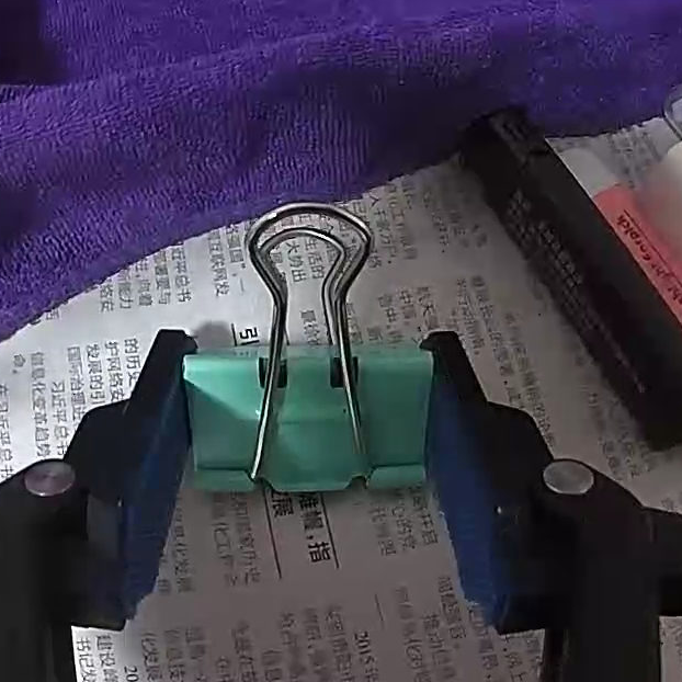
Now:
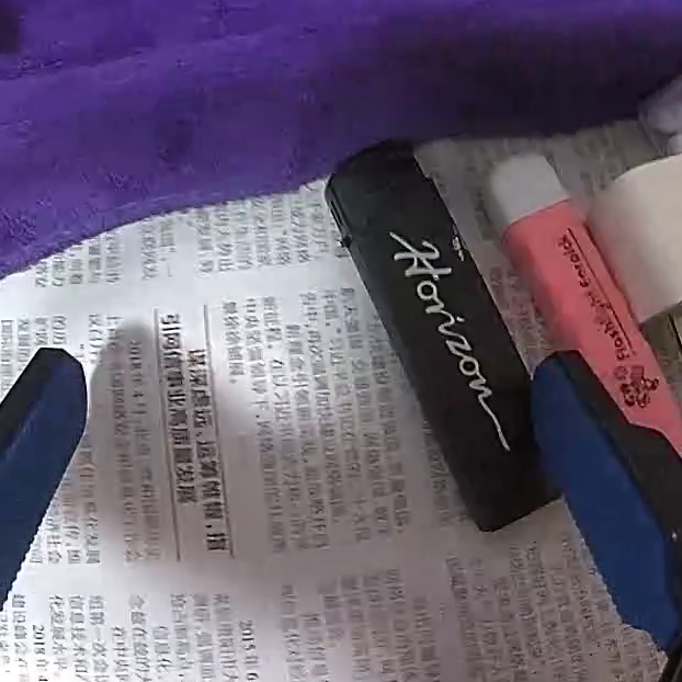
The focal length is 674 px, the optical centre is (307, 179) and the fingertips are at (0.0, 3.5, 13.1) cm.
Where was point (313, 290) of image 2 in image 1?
[389, 292]
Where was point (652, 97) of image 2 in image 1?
[676, 89]
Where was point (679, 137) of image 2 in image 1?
out of view
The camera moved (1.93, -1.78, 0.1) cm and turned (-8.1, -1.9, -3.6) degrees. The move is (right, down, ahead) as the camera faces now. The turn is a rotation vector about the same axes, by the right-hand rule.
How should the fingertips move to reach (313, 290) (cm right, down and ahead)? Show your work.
In image 1: (389, 292)
Lens distortion: small
Corrected for the turn = (389, 292) rotated by (8.1, 1.9, 3.6) degrees = (406, 202)
Parallax in x = 406 - 313 = 93 px
Pixels from centre = 406 - 307 = 99 px
Depth = (focal length · move right - pixels from centre · move ahead) / parallax = (674 · 1.93 - 99 · 0.1) / 93 = (1300.82 - 9.9) / 93 = 1290.92 / 93 = 13.9 cm
Right of the camera = (x - centre x) · depth / focal length = (313 - 307) · 13.9 / 674 = 0.1 cm
Down from the camera = (y - centre y) · depth / focal length = (290 - 179) · 13.9 / 674 = 2.3 cm
From the fingertips = (right, down, depth) - fingertips = (0.1, 2.3, 13.9) - (0.0, 3.5, 13.1) = (0.1, -1.2, 0.8) cm
Between the fingers? maybe
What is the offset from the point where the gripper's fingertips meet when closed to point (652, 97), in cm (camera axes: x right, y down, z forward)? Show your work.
In image 1: (676, 89)
Lens distortion: noticeable, but triangulation still works here
Corrected for the turn = (676, 89) rotated by (8.1, 1.9, 3.6) degrees = (725, 12)
Parallax in y = 12 - 97 = -85 px
Pixels from centre = 12 - 179 = -167 px
Depth = (focal length · move down - pixels from centre · move ahead) / parallax = (674 · (-1.78) - (-167) · 0.1) / (-85) = (-1199.72 - (-16.7)) / (-85) = -1183.02 / (-85) = 13.9 cm
Right of the camera ≈ 7.9 cm
Down from the camera ≈ -1.9 cm
From the fingertips = (right, down, depth) - fingertips = (7.9, -1.9, 13.9) - (0.0, 3.5, 13.1) = (7.9, -5.4, 0.8) cm
Between the fingers? no
